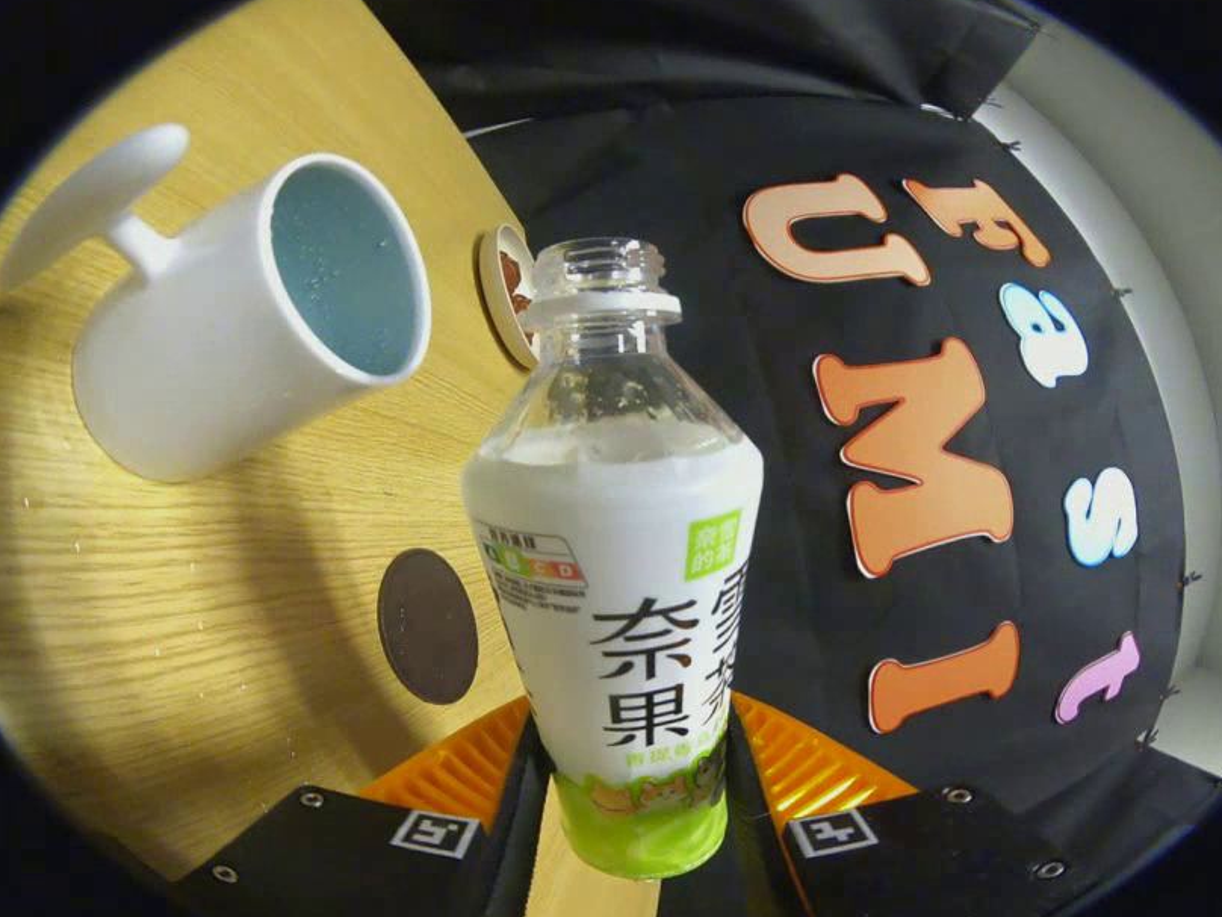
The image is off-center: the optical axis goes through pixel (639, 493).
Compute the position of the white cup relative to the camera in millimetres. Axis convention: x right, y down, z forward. -67, -35, 60
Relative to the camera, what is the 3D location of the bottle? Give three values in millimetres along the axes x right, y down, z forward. -4, 13, 76
